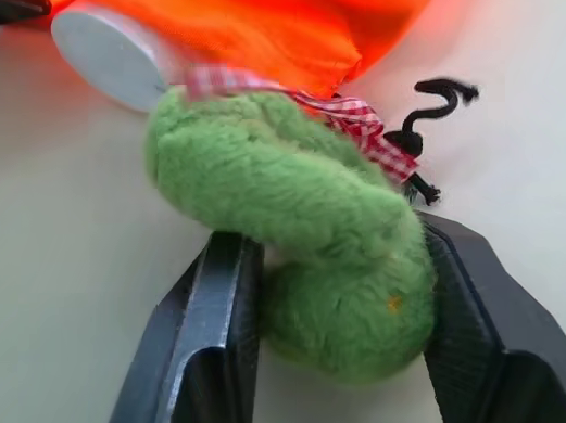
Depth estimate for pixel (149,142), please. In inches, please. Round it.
3 inches
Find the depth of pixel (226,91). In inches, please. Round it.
3 inches
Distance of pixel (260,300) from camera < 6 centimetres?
no
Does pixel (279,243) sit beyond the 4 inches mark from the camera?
no
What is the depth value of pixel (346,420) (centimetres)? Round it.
8 centimetres
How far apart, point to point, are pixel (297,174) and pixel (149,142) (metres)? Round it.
0.03 metres
